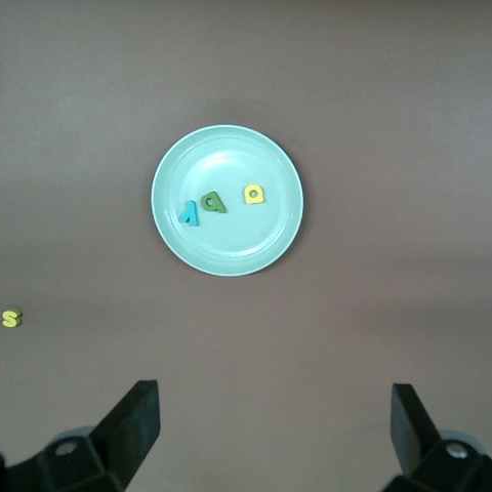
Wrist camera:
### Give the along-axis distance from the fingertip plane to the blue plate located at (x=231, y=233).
approx. 39.2 centimeters

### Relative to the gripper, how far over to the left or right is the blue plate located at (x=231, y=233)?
left 8.7 centimeters

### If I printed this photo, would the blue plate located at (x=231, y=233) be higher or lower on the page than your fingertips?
higher

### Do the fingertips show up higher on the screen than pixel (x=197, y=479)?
yes

